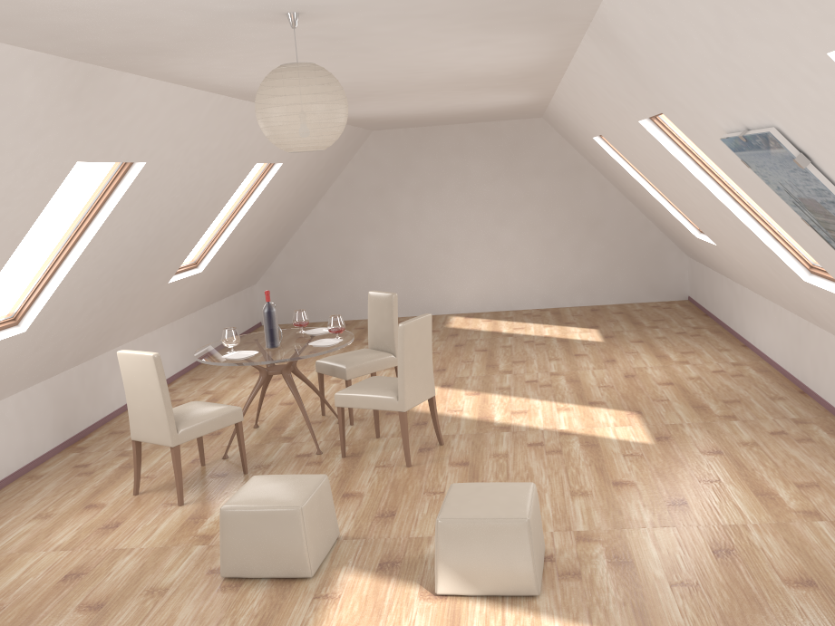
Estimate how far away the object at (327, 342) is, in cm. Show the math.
Opposite edges: (308, 343), (342, 341)
Real size ≈ 25.7 cm
Apparent size = √((342 - 308)² + (343 - 341)²) = 34 px
Focal length ≈ 800 px
Distance from the camera = focal length × real size / apparent size = 800 × 25.7 / 34 = 604.7 cm
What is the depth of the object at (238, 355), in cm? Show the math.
Opposite edges: (223, 356), (258, 353)
Real size ≈ 25.7 cm
Apparent size = √((258 - 223)² + (356 - 353)²) = 35 px
Distance from the camera = focal length × real size / apparent size = 800 × 25.7 / 35 = 587.4 cm
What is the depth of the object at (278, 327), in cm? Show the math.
Opposite edges: (273, 301), (281, 341)
Real size ≈ 31.5 cm
Apparent size = √((281 - 273)² + (341 - 301)²) = 41 px
Distance from the camera = focal length × real size / apparent size = 800 × 31.5 / 41 = 614.6 cm
